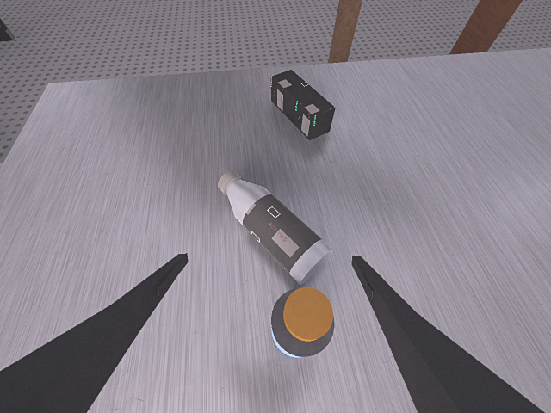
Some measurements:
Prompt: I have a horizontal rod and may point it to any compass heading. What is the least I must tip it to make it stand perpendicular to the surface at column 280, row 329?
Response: about 24°

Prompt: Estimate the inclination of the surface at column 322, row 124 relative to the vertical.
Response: about 0°

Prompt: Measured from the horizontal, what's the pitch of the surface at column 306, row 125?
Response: about 90°

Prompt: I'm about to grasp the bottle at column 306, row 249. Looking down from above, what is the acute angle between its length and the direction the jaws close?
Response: about 46°

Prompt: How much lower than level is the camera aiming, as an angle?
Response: about 58°

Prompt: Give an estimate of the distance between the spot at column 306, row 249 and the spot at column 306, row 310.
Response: about 4 in

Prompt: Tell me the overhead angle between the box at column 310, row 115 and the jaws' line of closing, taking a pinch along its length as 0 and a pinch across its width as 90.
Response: about 57°

